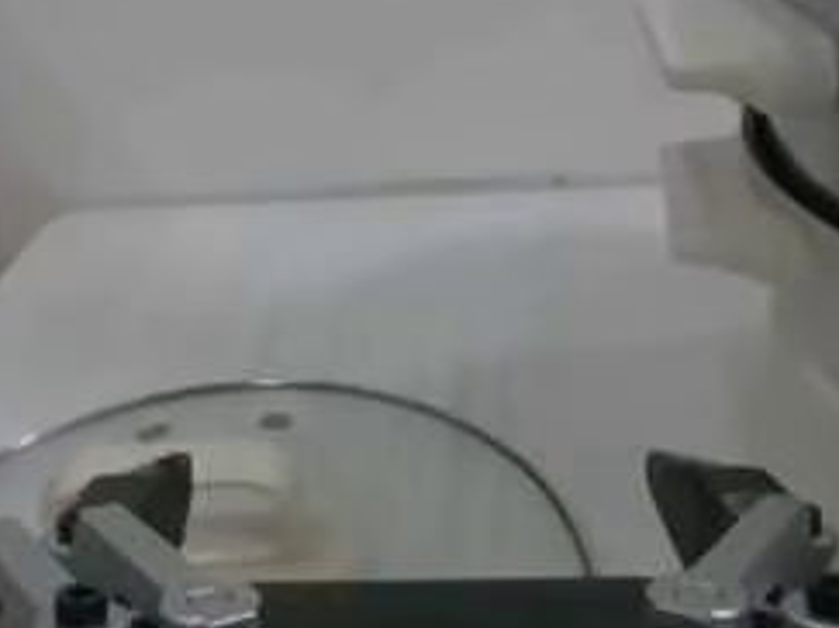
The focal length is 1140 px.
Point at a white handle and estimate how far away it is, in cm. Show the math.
Pixel: (740, 50)
Edge pixels: (650, 41), (830, 41)
Apparent span = 830 - 650 = 180 px
Real span ~ 5.0 cm
Depth = focal length * real span / apparent span = 1140 * 5.0 / 180 = 31.7 cm
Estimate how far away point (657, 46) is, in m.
0.331
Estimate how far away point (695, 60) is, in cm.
31.3
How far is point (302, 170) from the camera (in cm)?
72.4
